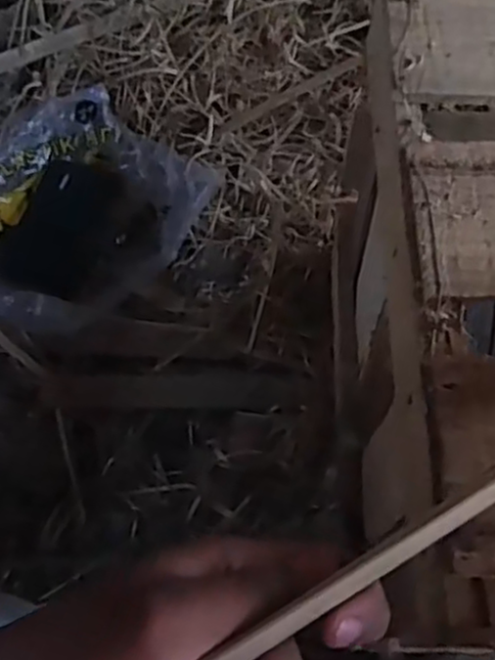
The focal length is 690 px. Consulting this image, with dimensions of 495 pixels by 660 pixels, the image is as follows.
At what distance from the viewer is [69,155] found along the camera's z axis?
78.5cm

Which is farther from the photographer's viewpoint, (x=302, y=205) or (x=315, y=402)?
(x=302, y=205)

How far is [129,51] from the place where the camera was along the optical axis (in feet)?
2.600

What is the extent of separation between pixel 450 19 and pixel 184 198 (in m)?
0.389

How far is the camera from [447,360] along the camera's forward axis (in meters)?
0.303

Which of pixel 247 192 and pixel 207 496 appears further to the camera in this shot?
pixel 247 192

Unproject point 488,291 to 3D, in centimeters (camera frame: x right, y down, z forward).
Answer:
(11.1, -1.8, 31.6)

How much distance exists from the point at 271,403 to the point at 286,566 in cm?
43.8

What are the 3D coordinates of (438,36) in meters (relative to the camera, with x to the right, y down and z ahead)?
(0.108, -0.166, 0.383)

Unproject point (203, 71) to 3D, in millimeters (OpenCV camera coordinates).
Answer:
(-48, -289, 765)

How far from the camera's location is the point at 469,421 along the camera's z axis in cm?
28.9

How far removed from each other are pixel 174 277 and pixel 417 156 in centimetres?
41.4

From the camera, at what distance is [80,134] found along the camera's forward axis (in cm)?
77.7

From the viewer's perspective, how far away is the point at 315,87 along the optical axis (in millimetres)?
753

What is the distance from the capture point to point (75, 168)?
767 mm

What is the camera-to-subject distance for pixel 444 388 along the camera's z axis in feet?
0.977

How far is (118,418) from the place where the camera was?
695 mm

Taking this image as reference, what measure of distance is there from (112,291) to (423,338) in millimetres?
446

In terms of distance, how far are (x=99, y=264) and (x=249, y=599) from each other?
0.532 meters

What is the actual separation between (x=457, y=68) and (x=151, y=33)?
1.669ft
